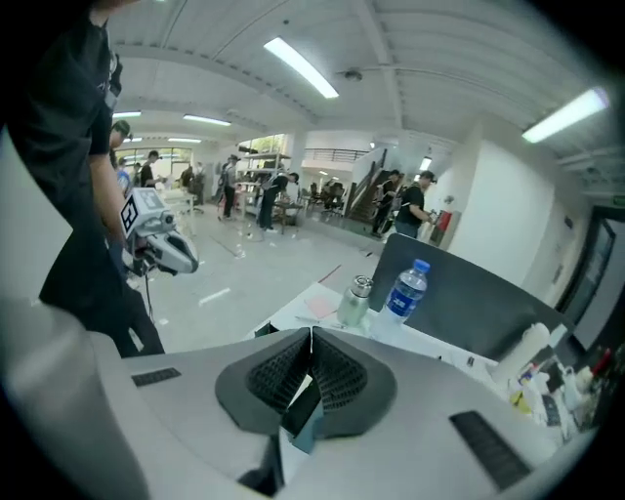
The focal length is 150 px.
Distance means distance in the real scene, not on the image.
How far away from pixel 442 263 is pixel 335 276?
5.738 feet

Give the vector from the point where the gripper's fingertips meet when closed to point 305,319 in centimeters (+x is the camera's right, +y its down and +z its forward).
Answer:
(-1.3, 12.1, 25.7)

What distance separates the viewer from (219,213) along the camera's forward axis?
12.011ft

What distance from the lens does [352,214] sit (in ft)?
12.120

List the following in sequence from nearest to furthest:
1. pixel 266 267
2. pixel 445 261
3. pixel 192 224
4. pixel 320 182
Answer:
pixel 445 261 < pixel 266 267 < pixel 192 224 < pixel 320 182

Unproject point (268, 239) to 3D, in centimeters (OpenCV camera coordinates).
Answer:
(-84.1, -24.7, 267.3)

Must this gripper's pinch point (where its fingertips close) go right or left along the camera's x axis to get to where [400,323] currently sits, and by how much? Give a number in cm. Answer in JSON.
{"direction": "right", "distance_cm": 19.5}

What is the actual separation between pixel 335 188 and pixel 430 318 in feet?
12.353

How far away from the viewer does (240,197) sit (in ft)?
11.792

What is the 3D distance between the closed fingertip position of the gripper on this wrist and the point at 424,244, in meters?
0.315

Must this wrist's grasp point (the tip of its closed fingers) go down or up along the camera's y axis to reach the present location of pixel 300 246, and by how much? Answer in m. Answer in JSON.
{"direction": "up", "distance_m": 0.170}

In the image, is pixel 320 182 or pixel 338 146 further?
pixel 320 182

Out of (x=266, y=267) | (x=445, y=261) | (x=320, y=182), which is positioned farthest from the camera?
(x=320, y=182)

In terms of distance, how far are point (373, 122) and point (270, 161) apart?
100.72 inches

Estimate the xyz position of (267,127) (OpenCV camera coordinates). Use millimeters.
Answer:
(-1306, -3577, 3330)

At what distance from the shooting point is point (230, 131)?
10.888ft

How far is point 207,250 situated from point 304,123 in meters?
3.555

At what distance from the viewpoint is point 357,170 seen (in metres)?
3.219

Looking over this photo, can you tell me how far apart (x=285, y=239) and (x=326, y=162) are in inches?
88.95

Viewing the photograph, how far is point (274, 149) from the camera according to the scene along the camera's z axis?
11.859ft

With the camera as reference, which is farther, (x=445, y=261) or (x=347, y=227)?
(x=347, y=227)

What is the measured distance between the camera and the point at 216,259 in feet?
5.829

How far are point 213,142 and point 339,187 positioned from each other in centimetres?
430.4

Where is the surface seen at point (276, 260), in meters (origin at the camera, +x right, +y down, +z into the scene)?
(-0.524, 0.106, 2.092)

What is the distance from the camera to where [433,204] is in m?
3.016

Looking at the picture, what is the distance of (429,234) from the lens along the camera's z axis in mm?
2445

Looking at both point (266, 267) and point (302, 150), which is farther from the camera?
point (302, 150)
